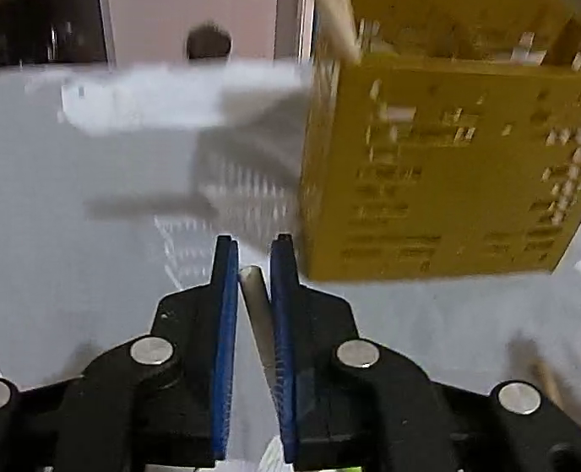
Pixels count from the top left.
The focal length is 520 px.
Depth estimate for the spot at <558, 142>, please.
Around 21.6 cm.
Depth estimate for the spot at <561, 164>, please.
Around 22.7 cm.
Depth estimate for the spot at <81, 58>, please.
Around 112.2 cm.
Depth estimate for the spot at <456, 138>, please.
Around 21.0 cm.
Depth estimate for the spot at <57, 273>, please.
Around 25.9 cm.
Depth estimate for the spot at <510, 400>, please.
Around 7.4 cm.
